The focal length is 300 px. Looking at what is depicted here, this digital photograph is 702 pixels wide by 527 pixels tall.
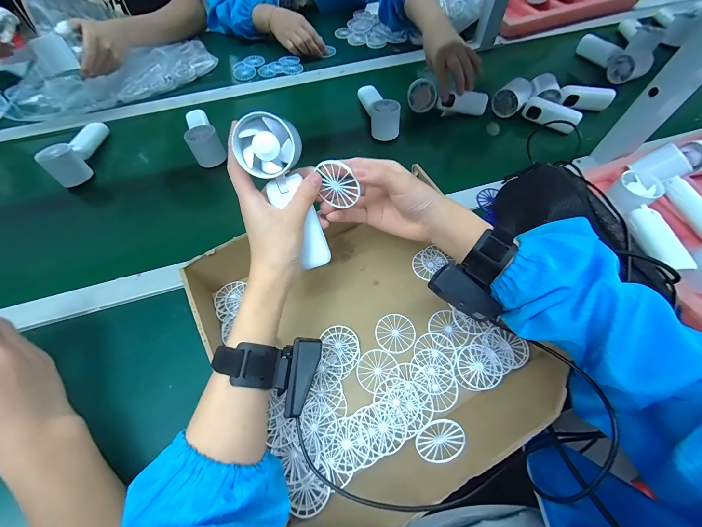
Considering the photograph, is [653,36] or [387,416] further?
[653,36]

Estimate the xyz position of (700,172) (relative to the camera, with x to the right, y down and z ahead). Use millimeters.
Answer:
(556, -145, 470)

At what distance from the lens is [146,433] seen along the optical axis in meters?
0.333

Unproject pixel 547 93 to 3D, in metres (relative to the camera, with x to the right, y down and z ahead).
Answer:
(0.385, -0.333, 0.578)

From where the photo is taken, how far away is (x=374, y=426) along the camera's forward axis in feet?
1.078

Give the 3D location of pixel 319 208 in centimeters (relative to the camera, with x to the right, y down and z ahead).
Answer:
(-3.4, -5.8, 31.4)

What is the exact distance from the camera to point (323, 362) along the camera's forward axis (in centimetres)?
36.2

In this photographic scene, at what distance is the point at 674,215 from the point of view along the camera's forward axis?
0.425 metres

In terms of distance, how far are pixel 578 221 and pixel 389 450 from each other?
306mm

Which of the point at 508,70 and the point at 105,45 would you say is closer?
the point at 105,45

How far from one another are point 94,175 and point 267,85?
40.8 centimetres

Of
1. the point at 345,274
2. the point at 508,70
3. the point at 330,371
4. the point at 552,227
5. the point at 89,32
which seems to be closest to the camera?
the point at 552,227

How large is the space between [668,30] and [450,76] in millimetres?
592

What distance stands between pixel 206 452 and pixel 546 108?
72.8 cm

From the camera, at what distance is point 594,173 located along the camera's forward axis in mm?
516

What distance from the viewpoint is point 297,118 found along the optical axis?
1148mm

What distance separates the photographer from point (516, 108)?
1.891 ft

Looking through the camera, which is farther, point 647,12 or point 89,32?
point 647,12

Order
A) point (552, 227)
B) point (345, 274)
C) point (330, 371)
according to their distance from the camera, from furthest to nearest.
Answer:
point (345, 274) > point (330, 371) > point (552, 227)

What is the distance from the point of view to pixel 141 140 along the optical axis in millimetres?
754

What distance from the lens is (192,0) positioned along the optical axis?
75.2 centimetres

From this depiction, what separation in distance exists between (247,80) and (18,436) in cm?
73.0

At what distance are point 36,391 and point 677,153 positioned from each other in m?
0.841
